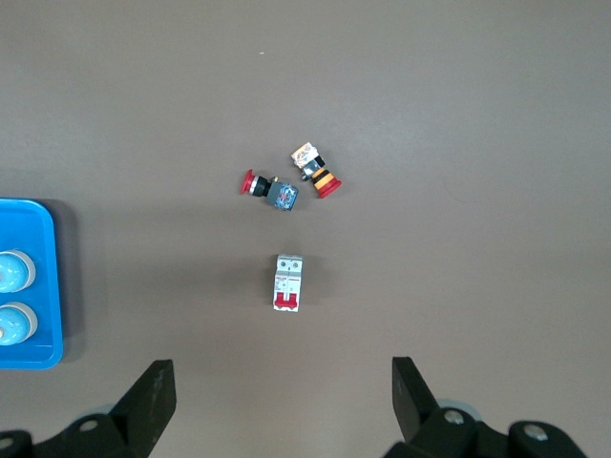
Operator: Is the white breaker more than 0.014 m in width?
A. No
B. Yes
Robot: B.
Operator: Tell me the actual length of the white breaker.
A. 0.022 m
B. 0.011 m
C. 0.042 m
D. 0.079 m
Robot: D.
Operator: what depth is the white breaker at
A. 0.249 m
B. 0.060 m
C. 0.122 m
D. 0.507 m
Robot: D.
